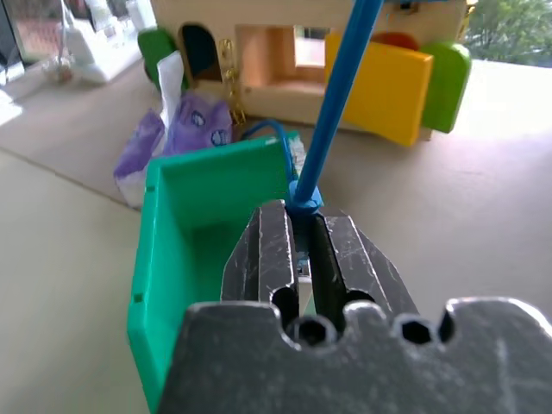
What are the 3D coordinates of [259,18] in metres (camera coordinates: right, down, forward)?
(-0.010, -0.173, 0.313)

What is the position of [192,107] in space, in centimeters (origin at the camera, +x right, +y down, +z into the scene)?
(-8.3, -10.7, 36.7)

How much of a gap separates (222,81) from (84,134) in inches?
8.59

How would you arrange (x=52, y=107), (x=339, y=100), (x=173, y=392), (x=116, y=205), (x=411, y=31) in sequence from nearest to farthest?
(x=173, y=392), (x=339, y=100), (x=411, y=31), (x=116, y=205), (x=52, y=107)

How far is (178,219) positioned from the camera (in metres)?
0.28

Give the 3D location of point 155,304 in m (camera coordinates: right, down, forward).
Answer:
(-0.065, 0.055, 0.193)

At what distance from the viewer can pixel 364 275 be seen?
0.218 ft

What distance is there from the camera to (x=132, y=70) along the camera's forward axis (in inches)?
22.75

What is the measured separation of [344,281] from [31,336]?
0.946 ft

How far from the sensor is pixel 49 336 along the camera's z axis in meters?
0.26

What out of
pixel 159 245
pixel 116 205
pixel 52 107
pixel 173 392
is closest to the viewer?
pixel 173 392

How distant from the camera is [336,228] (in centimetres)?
8.0

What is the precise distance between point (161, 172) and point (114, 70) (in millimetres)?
350

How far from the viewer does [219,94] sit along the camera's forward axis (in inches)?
14.72

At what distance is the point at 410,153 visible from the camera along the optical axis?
340 millimetres

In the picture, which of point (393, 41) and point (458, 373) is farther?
point (393, 41)

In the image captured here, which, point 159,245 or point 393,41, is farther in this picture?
point 393,41

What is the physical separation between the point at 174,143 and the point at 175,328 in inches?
7.66

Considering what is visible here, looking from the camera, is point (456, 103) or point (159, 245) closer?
point (159, 245)

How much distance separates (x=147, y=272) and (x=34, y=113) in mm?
470

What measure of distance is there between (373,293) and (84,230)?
1.091ft

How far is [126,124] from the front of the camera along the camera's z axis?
1.492ft

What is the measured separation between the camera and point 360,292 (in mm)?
63
